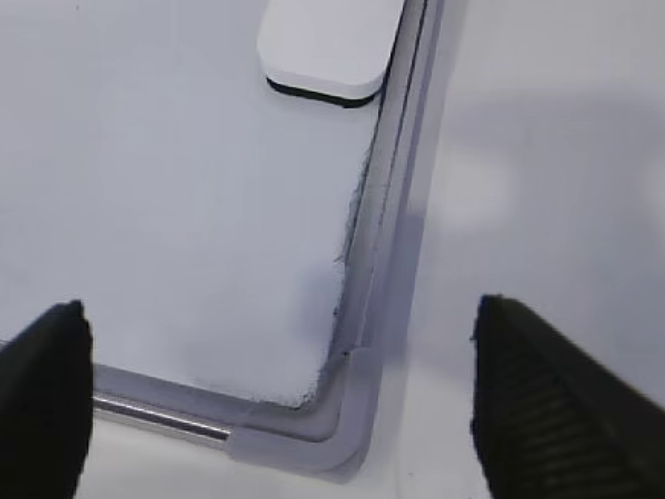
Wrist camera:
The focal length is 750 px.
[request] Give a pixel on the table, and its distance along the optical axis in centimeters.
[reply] x=589, y=189, 35.1 centimeters
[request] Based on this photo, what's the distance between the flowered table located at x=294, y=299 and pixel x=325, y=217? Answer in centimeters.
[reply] not in the image
